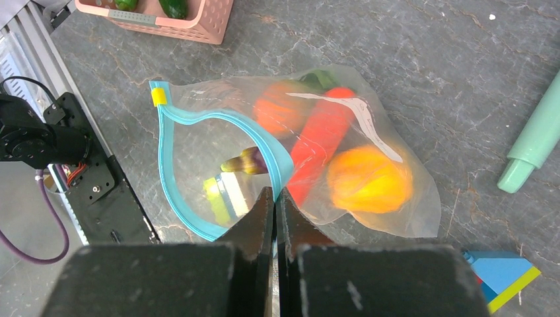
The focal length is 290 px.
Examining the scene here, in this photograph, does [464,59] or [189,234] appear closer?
[464,59]

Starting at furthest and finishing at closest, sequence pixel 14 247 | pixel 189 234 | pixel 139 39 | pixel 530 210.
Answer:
pixel 14 247, pixel 139 39, pixel 189 234, pixel 530 210

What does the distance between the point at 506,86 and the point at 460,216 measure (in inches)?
6.57

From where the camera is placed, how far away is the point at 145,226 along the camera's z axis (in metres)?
0.452

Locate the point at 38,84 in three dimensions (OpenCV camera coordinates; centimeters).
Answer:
(-43.1, -13.4, 50.8)

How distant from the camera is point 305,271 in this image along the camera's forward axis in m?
0.034

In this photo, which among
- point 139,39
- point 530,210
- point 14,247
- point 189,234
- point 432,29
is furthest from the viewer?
point 14,247

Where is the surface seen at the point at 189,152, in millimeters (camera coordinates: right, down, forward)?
(-136, -10, 437)

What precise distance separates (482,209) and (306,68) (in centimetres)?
28.6

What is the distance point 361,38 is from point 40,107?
569mm

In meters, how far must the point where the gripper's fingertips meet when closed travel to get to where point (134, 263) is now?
0.118

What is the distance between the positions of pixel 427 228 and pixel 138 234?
422mm

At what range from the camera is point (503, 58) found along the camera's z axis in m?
0.343

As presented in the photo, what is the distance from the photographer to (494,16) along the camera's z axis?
348 millimetres

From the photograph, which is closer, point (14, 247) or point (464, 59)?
point (464, 59)

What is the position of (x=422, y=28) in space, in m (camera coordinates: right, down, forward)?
(0.187, -0.171, 0.368)

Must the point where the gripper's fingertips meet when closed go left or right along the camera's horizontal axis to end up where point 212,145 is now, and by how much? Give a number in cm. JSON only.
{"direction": "left", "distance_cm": 9.7}

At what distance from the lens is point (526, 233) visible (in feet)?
1.075

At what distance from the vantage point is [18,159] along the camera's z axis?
37.5cm

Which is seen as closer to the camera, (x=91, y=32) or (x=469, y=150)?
(x=469, y=150)

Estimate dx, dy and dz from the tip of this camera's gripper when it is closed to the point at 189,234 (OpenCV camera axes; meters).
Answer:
(-0.133, 0.098, 0.284)

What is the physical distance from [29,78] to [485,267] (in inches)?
30.58

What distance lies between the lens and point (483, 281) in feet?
1.013

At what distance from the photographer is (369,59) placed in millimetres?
382

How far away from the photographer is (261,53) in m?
0.421

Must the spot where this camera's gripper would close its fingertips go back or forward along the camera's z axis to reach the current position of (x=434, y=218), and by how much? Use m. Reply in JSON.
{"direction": "forward", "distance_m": 0.199}

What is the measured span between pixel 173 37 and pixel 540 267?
584 millimetres
